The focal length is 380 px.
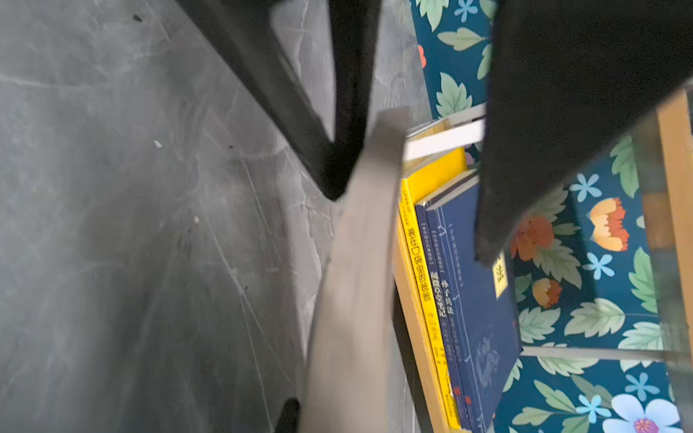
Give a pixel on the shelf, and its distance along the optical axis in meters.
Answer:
(690, 283), 0.221 meters

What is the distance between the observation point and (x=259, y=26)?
2.84 inches

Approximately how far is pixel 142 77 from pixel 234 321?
0.126 m

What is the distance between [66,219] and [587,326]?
58.5 cm

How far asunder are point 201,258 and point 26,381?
0.082 meters

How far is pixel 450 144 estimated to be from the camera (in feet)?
0.831

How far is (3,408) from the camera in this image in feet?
0.397

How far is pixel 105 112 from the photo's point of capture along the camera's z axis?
15.7 centimetres

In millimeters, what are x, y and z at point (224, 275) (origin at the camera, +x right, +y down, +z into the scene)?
(-66, 30, 203)

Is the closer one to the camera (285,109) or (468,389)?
(285,109)

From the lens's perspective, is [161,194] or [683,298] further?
[683,298]

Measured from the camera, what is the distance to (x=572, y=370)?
0.551 metres

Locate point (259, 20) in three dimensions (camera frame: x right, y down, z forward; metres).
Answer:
(-0.017, -0.036, 0.072)

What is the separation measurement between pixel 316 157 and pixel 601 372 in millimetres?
584

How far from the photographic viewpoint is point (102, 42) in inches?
6.24

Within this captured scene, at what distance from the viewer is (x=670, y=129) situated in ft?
0.667

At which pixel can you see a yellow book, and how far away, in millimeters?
(417, 283), 315 millimeters

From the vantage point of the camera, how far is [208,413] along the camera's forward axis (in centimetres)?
18.7

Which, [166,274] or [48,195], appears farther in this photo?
[166,274]
